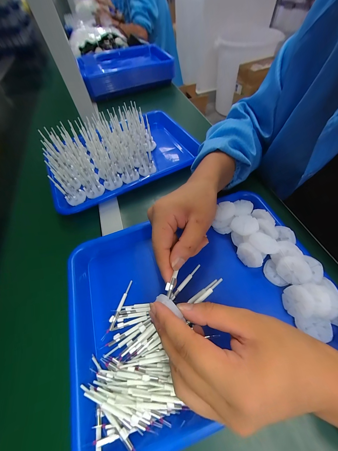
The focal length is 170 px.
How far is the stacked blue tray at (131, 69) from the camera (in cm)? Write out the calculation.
Edge pixels: (83, 80), (173, 58)
Physical size: about 35.4 cm
Size in the image = sqrt((173 - 83)^2 + (80 - 58)^2) = 93 px
Depth = focal length * physical size / size in the image = 170 * 35.4 / 93 = 64.7 cm
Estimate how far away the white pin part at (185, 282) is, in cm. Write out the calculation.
Edge pixels: (200, 264), (171, 299)
Physical size: about 5.4 cm
Size in the image = sqrt((200 - 171)^2 + (299 - 264)^2) = 45 px
Depth = focal length * physical size / size in the image = 170 * 5.4 / 45 = 20.4 cm
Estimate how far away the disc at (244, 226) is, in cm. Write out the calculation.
Edge pixels: (230, 226), (259, 226)
Physical size: about 4.4 cm
Size in the image = 259 - 230 = 29 px
Depth = focal length * physical size / size in the image = 170 * 4.4 / 29 = 25.8 cm
